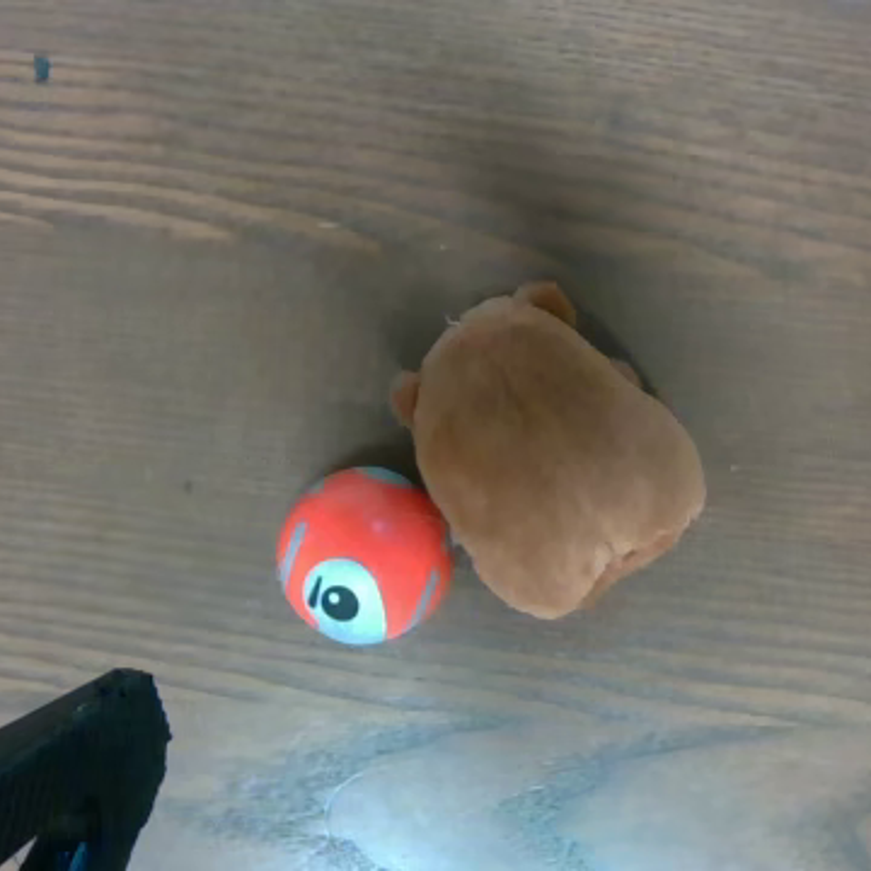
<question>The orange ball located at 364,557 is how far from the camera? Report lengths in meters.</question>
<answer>About 0.244 m.</answer>
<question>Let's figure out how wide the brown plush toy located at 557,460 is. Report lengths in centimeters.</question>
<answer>It's about 7.2 cm across.</answer>
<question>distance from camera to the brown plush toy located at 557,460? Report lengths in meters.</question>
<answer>I'd say 0.226 m.</answer>
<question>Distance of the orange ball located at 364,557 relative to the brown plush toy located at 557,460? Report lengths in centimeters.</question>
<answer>About 6.9 cm, straight-line.</answer>
